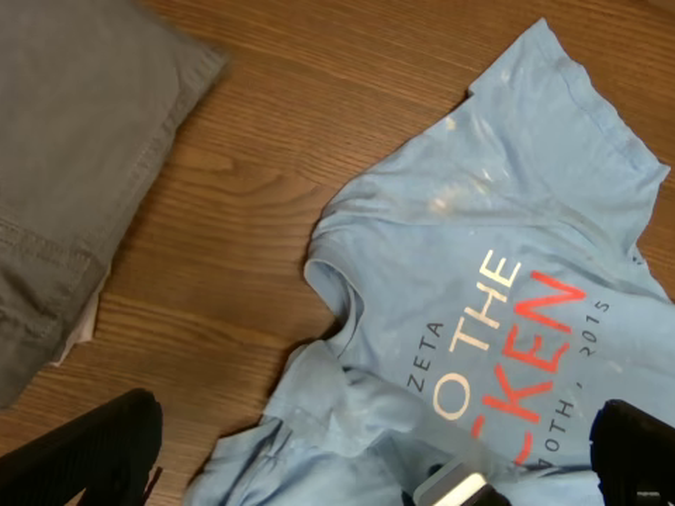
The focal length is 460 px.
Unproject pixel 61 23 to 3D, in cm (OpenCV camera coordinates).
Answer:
(-16.1, -13.5, 28.2)

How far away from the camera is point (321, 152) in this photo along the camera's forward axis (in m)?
0.364

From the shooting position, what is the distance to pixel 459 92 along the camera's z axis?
0.375 metres

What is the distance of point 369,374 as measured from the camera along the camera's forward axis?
35.8 cm

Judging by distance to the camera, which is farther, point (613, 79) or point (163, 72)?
point (613, 79)

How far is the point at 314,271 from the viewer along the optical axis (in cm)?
36.0

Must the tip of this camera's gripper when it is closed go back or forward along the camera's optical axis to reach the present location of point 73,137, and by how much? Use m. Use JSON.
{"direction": "forward", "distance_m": 0.184}

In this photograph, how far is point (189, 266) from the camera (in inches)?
13.91

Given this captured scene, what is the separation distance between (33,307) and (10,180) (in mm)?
74

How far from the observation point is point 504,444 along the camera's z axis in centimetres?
37.4

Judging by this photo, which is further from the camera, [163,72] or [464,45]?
[464,45]

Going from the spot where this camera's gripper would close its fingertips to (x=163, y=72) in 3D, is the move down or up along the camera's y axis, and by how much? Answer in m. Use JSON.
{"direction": "up", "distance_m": 0.144}

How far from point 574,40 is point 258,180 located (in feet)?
0.997

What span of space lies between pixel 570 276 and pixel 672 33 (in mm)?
253

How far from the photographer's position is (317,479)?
35.7 centimetres

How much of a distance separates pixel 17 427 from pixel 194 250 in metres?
0.173

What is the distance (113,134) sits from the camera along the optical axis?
0.922 feet

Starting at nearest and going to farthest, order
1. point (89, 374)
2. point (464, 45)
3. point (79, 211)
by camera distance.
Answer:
1. point (79, 211)
2. point (89, 374)
3. point (464, 45)

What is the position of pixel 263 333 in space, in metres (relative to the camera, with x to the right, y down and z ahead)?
(-0.056, 0.062, 0.359)

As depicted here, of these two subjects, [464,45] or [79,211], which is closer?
[79,211]

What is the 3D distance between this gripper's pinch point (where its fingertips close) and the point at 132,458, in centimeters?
4.7

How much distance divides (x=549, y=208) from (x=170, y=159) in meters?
0.310

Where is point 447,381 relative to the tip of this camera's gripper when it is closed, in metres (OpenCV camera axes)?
(0.084, 0.072, 0.276)

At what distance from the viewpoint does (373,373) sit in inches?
14.26

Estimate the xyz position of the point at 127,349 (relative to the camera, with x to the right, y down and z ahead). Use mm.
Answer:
(-153, 71, 349)

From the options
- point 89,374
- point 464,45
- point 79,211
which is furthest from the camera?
point 464,45

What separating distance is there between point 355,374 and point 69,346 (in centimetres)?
20.5
